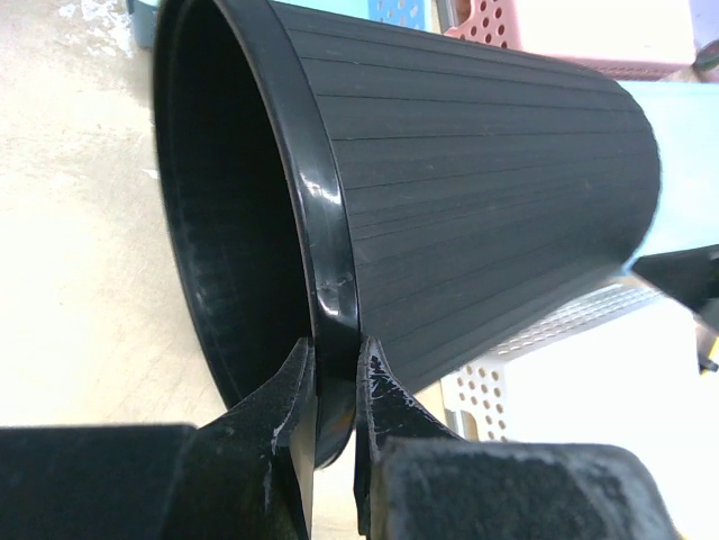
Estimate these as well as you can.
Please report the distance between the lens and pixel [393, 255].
Close to 15 cm.
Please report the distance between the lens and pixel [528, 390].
Close to 36 cm.
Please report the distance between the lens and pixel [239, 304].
Close to 27 cm.
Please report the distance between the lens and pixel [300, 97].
Close to 12 cm.
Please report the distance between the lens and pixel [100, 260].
Close to 30 cm.
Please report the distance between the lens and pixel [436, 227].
Close to 16 cm.
